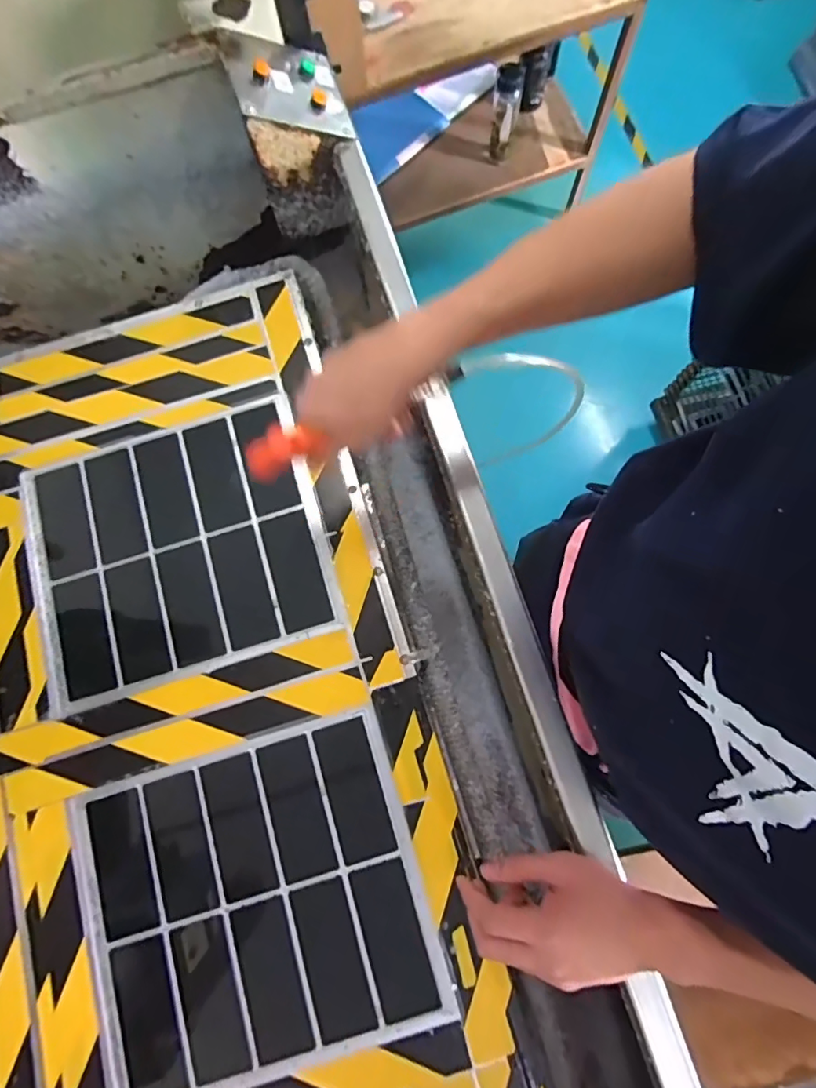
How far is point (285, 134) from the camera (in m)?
0.57
